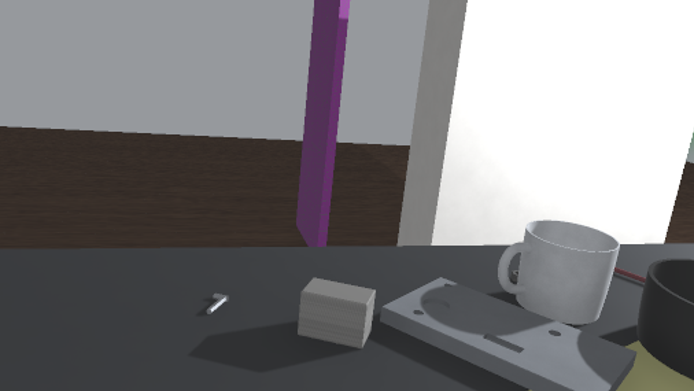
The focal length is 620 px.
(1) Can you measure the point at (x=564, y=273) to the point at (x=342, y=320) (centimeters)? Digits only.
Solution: 22.7
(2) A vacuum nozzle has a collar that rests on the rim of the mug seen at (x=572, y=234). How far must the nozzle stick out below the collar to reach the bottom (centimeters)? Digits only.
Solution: 7.5
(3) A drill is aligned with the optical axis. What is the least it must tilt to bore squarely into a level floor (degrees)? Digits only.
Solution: 74
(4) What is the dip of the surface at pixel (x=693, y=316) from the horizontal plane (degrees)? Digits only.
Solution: 90
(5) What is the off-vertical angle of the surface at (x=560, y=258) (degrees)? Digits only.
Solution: 1
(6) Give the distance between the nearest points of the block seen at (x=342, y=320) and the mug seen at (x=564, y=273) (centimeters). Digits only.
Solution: 14.7
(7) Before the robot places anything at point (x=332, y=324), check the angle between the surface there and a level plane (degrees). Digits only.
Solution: 90
